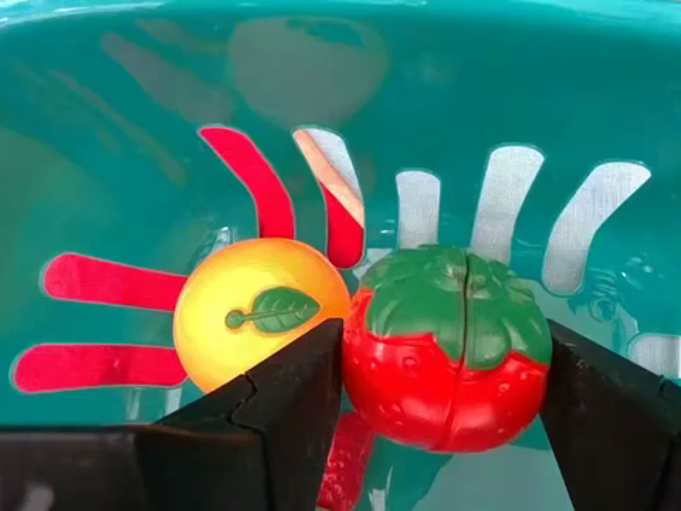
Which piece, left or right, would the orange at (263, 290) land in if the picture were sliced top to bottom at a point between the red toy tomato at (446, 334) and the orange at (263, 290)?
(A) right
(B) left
(B)
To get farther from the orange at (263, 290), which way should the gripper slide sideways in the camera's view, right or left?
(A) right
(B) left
(A)
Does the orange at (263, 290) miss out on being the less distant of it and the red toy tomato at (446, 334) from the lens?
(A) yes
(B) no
(A)
